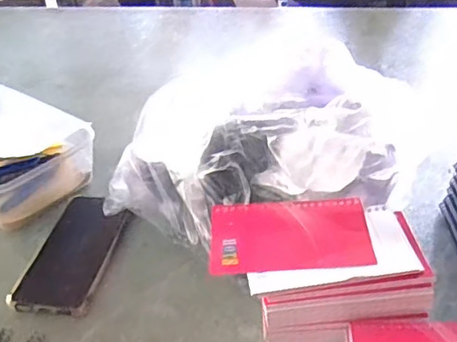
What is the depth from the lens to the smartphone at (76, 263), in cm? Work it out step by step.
Edges: (102, 197), (25, 312)
Real span across the line of sight: about 14.6 cm
Apparent span = sqrt((102 - 25)^2 + (312 - 197)^2) = 138 px
Focal length: about 570 px
Distance from the camera = focal length * real span / apparent span = 570 * 14.6 / 138 = 60.3 cm
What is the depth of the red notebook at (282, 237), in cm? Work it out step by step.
Edges: (210, 241), (368, 231)
Real span across the line of sight: about 13.1 cm
Apparent span = sqrt((368 - 210)^2 + (241 - 231)^2) = 158 px
Distance from the camera = focal length * real span / apparent span = 570 * 13.1 / 158 = 47.3 cm
